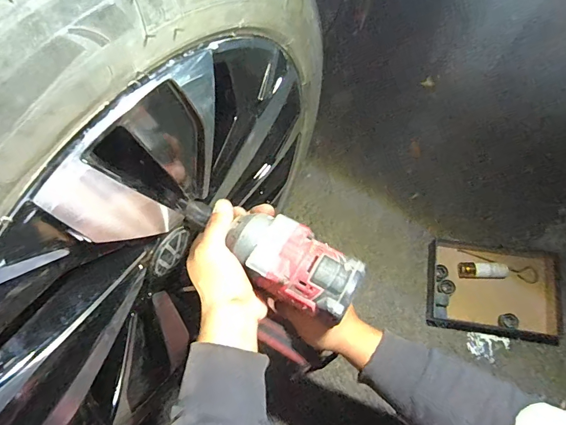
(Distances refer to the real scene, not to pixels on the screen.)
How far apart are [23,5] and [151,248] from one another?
0.894 feet

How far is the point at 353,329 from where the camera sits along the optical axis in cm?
42.0

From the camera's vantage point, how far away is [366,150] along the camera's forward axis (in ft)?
2.75

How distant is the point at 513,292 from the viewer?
69.2cm

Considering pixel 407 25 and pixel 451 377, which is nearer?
pixel 451 377

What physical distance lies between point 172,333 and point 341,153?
1.733 feet

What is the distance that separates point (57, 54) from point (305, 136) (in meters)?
0.43

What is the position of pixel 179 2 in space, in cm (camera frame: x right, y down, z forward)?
(-5.8, -11.7, 21.0)

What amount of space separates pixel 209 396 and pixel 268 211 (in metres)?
0.19

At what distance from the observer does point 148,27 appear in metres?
0.20

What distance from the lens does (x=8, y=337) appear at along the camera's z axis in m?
0.25

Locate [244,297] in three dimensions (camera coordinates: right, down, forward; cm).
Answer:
(-3.8, 8.5, 37.2)

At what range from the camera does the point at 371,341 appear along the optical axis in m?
0.42

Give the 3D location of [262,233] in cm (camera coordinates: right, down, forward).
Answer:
(-2.0, 2.1, 37.5)

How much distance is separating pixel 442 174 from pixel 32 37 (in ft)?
2.57

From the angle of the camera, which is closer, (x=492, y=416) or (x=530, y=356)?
(x=492, y=416)

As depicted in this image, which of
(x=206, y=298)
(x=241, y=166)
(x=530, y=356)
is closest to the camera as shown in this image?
(x=206, y=298)

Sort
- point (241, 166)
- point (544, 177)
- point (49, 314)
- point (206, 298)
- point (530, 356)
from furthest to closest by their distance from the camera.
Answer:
point (544, 177)
point (530, 356)
point (241, 166)
point (206, 298)
point (49, 314)

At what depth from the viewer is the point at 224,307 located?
361 millimetres

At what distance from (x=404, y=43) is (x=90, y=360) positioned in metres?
0.76

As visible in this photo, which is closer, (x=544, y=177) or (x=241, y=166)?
(x=241, y=166)

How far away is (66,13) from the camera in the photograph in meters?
0.16

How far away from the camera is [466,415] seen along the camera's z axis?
14.81 inches
